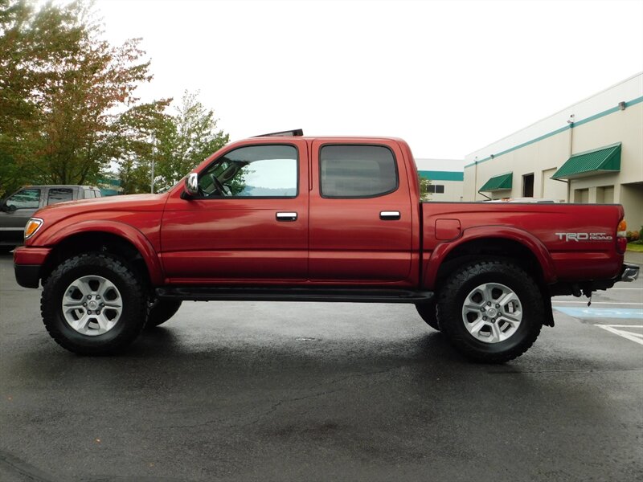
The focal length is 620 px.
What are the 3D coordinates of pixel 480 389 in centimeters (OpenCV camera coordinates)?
(127, 118, 493)

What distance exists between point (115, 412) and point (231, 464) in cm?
126

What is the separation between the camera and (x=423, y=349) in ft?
20.7

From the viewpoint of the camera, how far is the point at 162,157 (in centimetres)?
2930

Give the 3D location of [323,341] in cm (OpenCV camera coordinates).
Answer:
(2, 108, 662)

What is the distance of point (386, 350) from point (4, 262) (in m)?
12.8

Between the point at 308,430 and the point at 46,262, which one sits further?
the point at 46,262

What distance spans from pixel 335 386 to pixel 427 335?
7.83 feet

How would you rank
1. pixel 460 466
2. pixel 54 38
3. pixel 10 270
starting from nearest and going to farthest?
pixel 460 466
pixel 10 270
pixel 54 38

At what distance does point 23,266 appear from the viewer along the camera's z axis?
5953 millimetres

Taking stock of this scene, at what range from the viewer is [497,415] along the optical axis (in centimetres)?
427

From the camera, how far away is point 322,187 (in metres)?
5.99

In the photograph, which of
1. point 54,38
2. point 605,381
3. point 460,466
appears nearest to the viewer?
point 460,466

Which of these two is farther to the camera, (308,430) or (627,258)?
(627,258)

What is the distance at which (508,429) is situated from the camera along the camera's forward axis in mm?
4004

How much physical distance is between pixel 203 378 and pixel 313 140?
2.53 meters

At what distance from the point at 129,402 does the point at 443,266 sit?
322 cm

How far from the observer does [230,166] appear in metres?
6.14

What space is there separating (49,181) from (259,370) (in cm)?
2373

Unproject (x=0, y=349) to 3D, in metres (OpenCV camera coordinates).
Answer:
(-3.16, 1.07, 6.09)

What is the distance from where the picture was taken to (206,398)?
460cm

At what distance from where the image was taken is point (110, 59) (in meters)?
24.3

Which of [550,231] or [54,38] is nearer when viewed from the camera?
[550,231]
